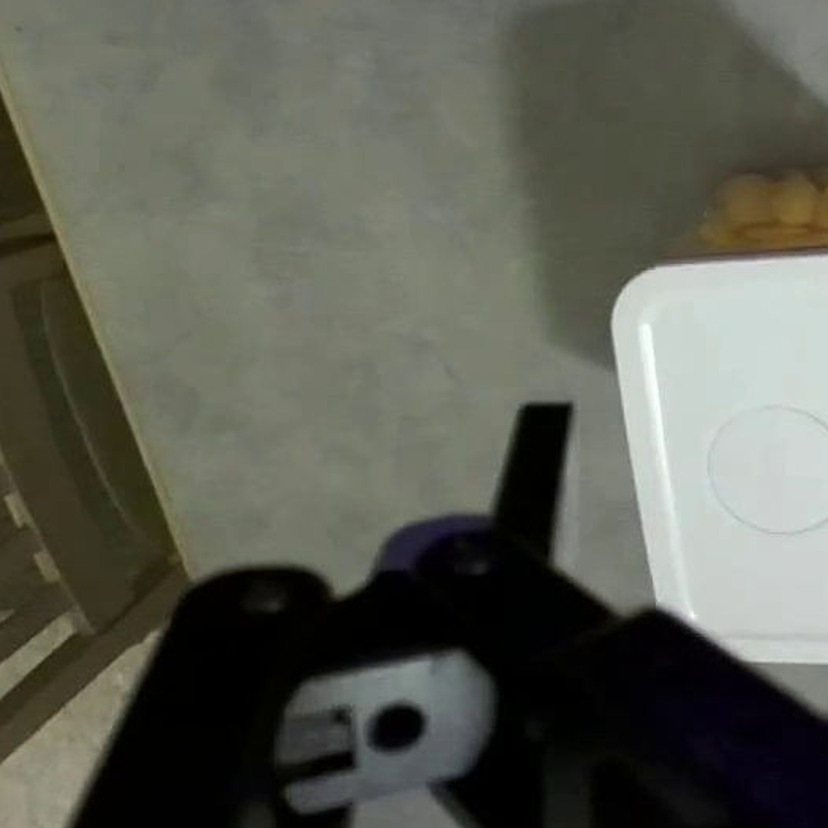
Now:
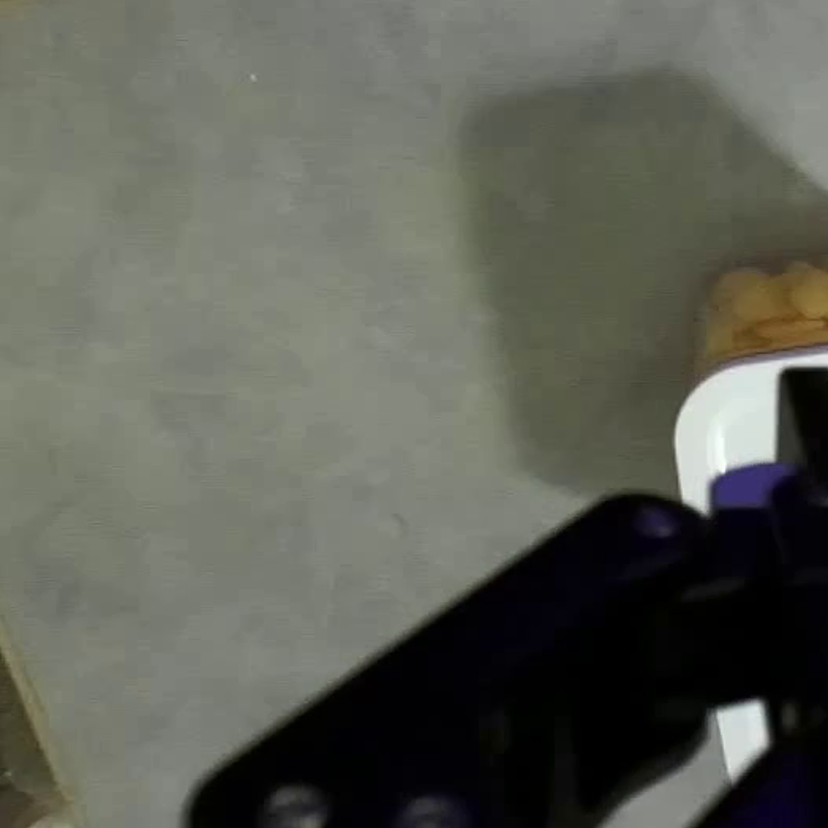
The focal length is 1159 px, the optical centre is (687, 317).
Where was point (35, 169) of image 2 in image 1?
[159, 52]
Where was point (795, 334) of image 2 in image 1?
[777, 237]
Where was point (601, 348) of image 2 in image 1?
[622, 237]
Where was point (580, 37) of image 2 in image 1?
out of view
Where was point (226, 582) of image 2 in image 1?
[311, 411]
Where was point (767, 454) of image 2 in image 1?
[689, 343]
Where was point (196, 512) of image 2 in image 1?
[287, 351]
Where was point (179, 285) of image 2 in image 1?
[272, 157]
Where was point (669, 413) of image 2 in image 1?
hidden
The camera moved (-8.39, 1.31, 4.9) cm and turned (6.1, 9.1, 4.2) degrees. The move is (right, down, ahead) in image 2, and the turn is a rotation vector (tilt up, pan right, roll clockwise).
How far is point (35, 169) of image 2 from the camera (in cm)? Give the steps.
Match in image 1: (159, 52)
Lens distortion: small
With the camera's turn undone = (159, 52) rotated by (-6.1, -9.1, -4.2) degrees = (-86, 210)
Shift in x = -86 - 35 = -121 px
Pixels from centre = -86 - 687 = -773 px
Depth = (focal length * move right - pixels from centre * move ahead) / shift = (1159 * (-8.39) - (-773) * 4.9) / (-121) = (-9724.01 - (-3787.7)) / (-121) = -5936.31 / (-121) = 49.1 cm
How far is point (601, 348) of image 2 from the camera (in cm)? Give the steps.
Match in image 1: (622, 237)
Lens distortion: small
With the camera's turn undone = (622, 237) rotated by (-6.1, -9.1, -4.2) degrees = (433, 372)
Shift in x = 433 - 601 = -168 px
Pixels from centre = 433 - 687 = -254 px
Depth = (focal length * move right - pixels from centre * move ahead) / shift = (1159 * (-8.39) - (-254) * 4.9) / (-168) = (-9724.01 - (-1244.6)) / (-168) = -8479.41 / (-168) = 50.5 cm
